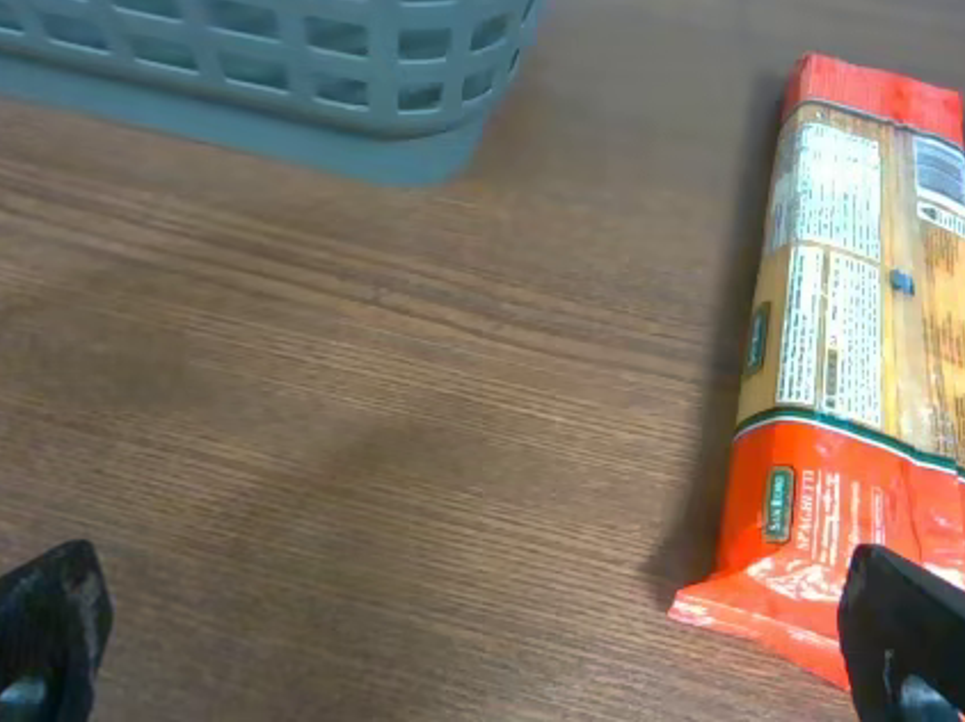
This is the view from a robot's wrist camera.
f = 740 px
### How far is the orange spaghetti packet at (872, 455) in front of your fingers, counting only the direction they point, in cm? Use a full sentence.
Depth-wise, along the approach, the orange spaghetti packet at (872, 455) lies in front of the fingers by 10.6 centimetres.

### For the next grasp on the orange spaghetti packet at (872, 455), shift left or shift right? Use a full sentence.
The lateral correction needed for the orange spaghetti packet at (872, 455) is to the right.

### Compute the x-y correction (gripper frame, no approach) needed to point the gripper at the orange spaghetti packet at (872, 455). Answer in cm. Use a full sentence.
In the gripper's own frame, pointing the fingers straight at the orange spaghetti packet at (872, 455) calls for a shift of 11.5 centimetres to the right and 5.7 centimetres down.

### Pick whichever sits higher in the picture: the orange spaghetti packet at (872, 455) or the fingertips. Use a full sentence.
In the picture, the orange spaghetti packet at (872, 455) appears higher than the fingertips.

